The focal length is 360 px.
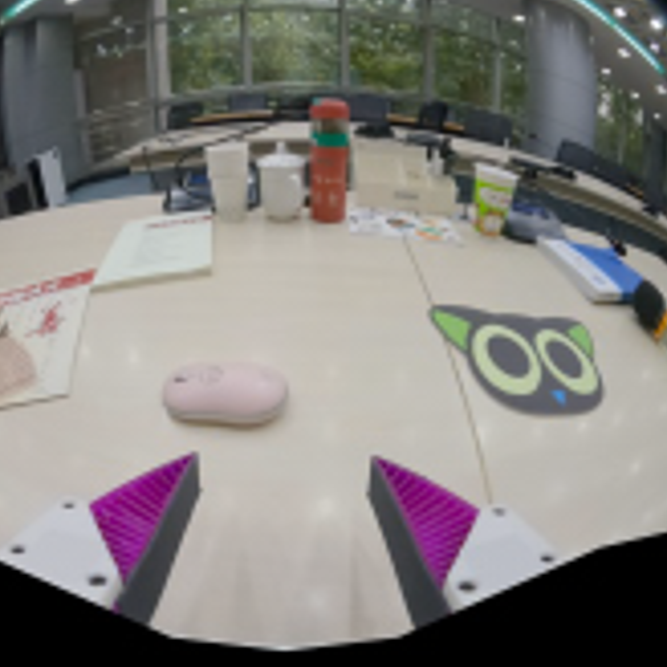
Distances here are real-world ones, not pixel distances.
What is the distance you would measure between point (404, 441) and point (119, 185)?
471.1cm

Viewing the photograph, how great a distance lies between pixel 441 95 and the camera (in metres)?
4.319

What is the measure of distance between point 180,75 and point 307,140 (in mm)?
3969

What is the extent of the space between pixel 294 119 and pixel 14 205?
10.190 feet

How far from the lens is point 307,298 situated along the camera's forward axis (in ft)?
1.388

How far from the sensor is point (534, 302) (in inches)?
18.10

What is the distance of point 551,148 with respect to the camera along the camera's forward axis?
119.75 inches

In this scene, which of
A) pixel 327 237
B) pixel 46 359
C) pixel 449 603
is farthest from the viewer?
pixel 327 237

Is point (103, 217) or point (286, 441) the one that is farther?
point (103, 217)

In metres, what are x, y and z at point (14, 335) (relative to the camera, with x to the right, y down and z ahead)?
(-0.410, 0.005, 0.321)

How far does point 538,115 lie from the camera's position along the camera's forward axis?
3036 millimetres

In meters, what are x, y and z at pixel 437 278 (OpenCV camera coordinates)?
(0.148, -0.076, 0.487)

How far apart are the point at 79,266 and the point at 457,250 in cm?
63.6

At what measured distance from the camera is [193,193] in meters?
0.649

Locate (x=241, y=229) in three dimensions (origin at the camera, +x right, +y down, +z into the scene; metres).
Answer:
(-0.154, -0.179, 0.580)

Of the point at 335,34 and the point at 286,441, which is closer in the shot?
the point at 286,441

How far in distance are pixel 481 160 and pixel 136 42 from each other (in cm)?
489.2

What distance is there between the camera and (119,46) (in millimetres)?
3003

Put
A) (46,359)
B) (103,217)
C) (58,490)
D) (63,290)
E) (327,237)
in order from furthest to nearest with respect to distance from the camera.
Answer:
(103,217) → (327,237) → (63,290) → (46,359) → (58,490)

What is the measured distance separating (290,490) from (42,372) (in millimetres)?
290

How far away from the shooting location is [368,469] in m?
0.252

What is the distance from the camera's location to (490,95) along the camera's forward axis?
425.1 centimetres

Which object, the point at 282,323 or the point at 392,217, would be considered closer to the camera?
the point at 282,323
